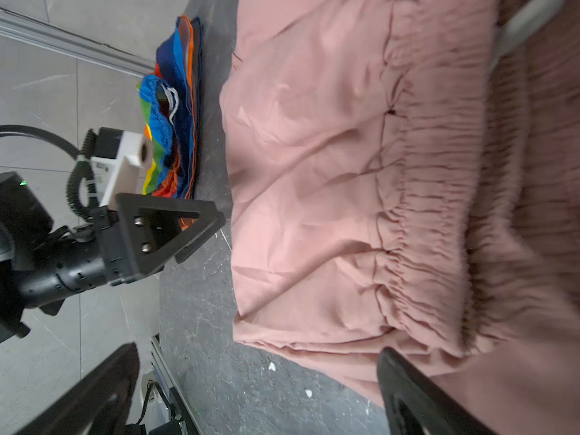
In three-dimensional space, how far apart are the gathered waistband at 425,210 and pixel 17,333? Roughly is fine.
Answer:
~33cm
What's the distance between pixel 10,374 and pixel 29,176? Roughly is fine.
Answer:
~43cm
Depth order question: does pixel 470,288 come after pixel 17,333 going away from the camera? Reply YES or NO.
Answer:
NO
